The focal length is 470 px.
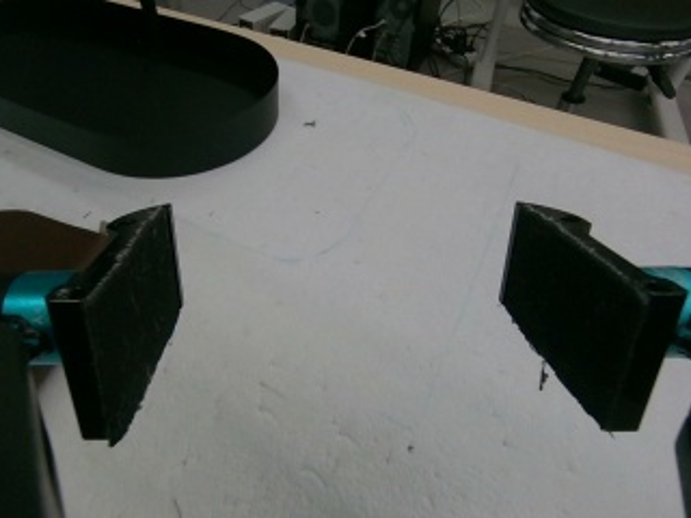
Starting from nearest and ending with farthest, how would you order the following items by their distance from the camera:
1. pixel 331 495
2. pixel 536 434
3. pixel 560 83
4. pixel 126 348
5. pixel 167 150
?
1. pixel 126 348
2. pixel 331 495
3. pixel 536 434
4. pixel 167 150
5. pixel 560 83

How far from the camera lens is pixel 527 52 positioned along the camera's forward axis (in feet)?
6.108

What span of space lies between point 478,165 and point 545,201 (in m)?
0.049

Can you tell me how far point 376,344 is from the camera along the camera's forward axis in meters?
0.218

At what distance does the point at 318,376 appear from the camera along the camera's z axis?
0.668 ft

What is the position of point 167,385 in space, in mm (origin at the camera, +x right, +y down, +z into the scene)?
(-76, 54, 193)

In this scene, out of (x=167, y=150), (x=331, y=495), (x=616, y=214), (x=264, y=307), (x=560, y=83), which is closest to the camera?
(x=331, y=495)

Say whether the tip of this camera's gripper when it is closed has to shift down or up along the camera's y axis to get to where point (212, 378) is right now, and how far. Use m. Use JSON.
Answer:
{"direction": "down", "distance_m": 0.043}

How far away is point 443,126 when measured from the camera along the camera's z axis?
1.144 feet

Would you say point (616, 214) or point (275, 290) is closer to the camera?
point (275, 290)

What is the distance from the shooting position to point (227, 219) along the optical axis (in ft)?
0.868

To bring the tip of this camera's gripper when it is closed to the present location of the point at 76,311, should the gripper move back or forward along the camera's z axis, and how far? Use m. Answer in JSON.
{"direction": "back", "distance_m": 0.044}

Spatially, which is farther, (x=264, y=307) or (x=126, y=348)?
(x=264, y=307)

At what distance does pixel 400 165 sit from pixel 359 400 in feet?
0.554

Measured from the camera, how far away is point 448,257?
0.849 ft

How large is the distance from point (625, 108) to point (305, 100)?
1.588 meters

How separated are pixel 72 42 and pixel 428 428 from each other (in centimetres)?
43.2

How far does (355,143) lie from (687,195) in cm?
21.1

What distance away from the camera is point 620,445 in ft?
0.644

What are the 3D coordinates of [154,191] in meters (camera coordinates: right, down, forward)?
(-0.116, -0.041, 0.275)

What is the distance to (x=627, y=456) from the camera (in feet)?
0.634

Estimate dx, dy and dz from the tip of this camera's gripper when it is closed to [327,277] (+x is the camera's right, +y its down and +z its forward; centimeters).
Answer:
(-0.8, 0.1, 12.9)

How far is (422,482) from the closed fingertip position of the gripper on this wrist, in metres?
0.105

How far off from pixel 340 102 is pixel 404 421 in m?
0.254

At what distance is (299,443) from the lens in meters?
0.183

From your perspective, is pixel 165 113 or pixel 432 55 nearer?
pixel 165 113

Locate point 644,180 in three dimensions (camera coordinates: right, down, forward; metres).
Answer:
(0.192, -0.051, 0.321)
